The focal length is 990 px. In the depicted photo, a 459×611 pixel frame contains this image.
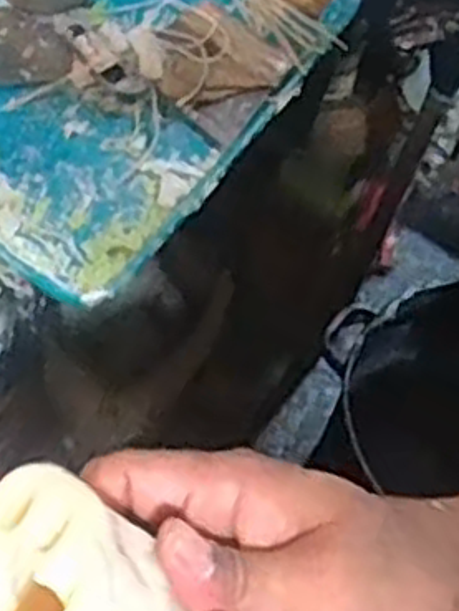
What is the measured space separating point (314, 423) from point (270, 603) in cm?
115.0

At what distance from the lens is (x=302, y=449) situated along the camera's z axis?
1.452 metres

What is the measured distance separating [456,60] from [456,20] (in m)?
0.055

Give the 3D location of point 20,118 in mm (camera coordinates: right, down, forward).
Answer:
(-183, -163, 843)

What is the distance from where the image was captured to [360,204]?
147.2 cm

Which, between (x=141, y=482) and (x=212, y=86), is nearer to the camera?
(x=141, y=482)

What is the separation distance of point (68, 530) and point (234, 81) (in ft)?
2.090

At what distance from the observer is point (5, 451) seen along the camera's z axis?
1.274 meters

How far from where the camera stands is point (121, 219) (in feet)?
2.682

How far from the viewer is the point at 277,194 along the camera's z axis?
1425 millimetres

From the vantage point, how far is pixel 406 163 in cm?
141.2

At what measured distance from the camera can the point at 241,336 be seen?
4.671 feet

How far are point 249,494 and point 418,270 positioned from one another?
129.9 centimetres

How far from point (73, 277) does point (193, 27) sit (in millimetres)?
273

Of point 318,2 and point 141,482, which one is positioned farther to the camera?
point 318,2

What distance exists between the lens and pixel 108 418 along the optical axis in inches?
52.79

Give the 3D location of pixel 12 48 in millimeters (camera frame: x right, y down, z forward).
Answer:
(-199, -234, 875)

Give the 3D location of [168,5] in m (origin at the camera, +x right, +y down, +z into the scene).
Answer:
(-0.057, -0.282, 0.904)

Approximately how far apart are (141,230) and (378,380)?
1.875ft

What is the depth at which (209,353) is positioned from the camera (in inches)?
55.17
